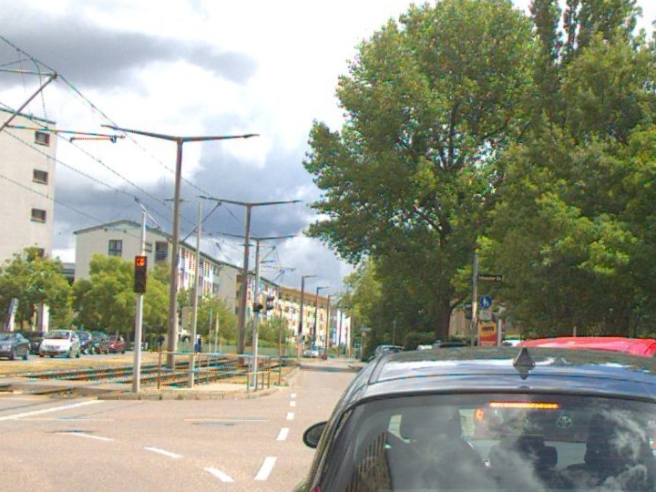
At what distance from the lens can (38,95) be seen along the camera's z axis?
112ft

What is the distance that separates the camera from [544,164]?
51.7m

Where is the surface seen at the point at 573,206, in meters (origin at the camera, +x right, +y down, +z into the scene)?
(7.54, -1.18, 44.87)

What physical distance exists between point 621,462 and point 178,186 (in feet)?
196

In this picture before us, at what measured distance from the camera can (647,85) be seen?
49.0 m

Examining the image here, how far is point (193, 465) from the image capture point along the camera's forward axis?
16328 millimetres

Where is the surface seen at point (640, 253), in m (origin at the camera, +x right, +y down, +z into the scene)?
(9.27, 0.20, 43.02)

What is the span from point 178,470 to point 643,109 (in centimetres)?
3433

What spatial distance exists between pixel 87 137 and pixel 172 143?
97.3 feet

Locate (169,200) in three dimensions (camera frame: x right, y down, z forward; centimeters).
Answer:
(-673, -180, 6385)

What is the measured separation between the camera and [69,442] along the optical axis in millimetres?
19884

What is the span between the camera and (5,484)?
13849 millimetres

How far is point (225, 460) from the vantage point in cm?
1689

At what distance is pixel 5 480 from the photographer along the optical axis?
14.4 metres

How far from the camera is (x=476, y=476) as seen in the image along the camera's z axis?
4787mm
